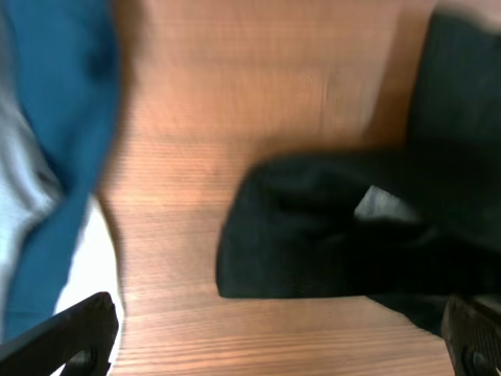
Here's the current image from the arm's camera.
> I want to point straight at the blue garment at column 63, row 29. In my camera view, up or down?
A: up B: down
A
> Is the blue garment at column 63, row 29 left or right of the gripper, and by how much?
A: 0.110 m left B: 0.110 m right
A
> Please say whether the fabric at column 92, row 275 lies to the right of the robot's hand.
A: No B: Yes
A
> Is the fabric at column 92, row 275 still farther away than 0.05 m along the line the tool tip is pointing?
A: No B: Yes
B
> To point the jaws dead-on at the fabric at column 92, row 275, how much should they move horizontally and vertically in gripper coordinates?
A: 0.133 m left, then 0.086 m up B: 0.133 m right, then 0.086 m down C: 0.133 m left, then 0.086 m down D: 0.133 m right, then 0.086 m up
C
